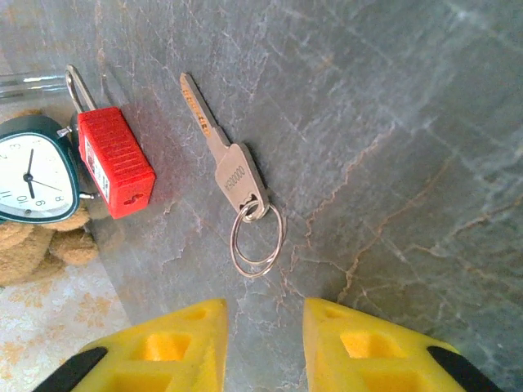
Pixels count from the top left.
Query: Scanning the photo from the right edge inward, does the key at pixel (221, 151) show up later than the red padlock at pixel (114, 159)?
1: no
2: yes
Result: 1
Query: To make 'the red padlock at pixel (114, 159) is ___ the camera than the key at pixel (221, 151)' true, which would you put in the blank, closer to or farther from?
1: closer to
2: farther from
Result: 2
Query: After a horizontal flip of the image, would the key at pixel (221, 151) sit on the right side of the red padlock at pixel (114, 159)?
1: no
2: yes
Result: 1
